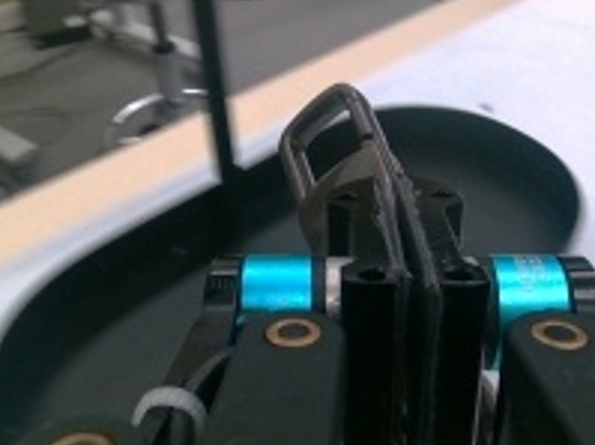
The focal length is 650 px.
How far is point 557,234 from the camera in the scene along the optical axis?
0.325 metres

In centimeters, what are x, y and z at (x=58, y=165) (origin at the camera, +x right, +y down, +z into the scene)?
(-56.9, -13.5, 158.1)

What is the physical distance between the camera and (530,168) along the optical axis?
1.156 ft

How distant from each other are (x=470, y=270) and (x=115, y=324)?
241 mm

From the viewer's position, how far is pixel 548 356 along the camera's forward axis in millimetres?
68

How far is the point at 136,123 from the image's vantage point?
1603 millimetres

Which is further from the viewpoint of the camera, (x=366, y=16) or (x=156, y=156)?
(x=366, y=16)

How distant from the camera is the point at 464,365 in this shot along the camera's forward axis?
0.277 ft

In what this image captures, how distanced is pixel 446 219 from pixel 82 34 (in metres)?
2.243

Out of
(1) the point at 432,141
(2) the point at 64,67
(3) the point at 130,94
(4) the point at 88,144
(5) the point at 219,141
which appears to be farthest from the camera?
(2) the point at 64,67

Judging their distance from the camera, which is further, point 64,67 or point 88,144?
point 64,67

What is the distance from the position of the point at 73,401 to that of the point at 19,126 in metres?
1.623

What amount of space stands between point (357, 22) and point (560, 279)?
2.150 meters

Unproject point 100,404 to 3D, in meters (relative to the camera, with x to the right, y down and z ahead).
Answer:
(-0.080, 0.074, 0.267)

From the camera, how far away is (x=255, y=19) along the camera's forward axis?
216.6 cm

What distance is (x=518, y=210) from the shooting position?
347 mm

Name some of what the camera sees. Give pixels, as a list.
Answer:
- dark clip (348, 162)

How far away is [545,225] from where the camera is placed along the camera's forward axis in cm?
33.5
